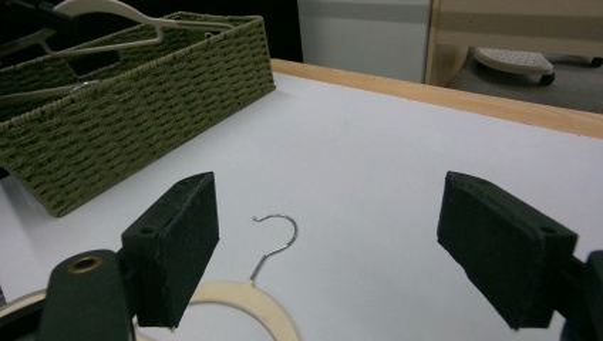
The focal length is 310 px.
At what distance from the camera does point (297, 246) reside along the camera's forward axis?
283 millimetres

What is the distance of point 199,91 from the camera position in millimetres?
442

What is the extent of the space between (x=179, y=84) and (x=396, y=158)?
0.298 meters

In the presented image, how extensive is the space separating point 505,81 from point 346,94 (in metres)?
1.528

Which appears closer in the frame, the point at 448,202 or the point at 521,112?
the point at 448,202

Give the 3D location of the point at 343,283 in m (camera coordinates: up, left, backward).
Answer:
(-0.091, -0.034, -0.248)

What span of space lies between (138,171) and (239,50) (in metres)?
0.228

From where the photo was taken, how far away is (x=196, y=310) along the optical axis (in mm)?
247

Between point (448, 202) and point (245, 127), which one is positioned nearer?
point (448, 202)

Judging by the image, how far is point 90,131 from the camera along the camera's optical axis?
35.4 cm

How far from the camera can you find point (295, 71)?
0.638 metres

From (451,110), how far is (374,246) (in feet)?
0.820

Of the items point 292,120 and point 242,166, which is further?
point 292,120

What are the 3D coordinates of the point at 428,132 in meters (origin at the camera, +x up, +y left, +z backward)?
(0.047, -0.159, -0.385)

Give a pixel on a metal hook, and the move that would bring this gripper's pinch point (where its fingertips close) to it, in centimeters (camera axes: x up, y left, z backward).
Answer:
(295, 228), offset (-4.9, 1.5, -18.7)

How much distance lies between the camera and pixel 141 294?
0.220 feet

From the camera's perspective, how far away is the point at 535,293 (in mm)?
66

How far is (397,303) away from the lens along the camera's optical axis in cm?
22.9
